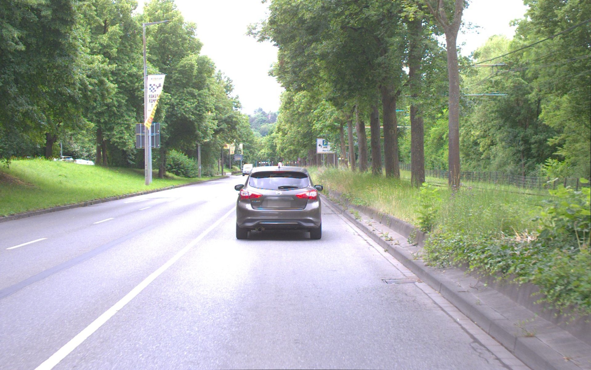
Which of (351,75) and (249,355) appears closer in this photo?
(249,355)

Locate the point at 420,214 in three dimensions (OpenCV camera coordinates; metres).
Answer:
(2.53, 0.66, 20.93)

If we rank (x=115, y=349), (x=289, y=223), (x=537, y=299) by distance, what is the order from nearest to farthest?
(x=115, y=349) → (x=537, y=299) → (x=289, y=223)

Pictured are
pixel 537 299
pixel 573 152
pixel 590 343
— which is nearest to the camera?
pixel 590 343

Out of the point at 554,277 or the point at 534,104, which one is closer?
the point at 554,277

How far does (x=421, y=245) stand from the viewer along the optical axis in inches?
702

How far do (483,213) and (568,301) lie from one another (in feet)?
18.8

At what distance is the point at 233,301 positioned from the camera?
11793mm

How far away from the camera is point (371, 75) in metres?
46.1

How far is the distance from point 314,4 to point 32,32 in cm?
916

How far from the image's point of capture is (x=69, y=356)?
8373 mm

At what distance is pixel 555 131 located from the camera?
7884 cm

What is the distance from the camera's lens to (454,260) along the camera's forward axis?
13.5 meters

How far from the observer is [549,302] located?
9.10 metres

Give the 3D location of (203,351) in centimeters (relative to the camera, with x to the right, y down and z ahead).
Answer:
(-73, 137, 853)

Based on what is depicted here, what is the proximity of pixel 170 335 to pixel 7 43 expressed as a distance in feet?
105

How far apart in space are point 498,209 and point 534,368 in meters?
6.21

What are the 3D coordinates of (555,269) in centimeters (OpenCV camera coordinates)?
(257, 86, 1038)

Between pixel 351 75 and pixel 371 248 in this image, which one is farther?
pixel 351 75

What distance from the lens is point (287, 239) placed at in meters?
21.6

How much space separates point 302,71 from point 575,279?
3164 cm

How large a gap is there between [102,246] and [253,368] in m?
11.9

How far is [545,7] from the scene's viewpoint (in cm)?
6076
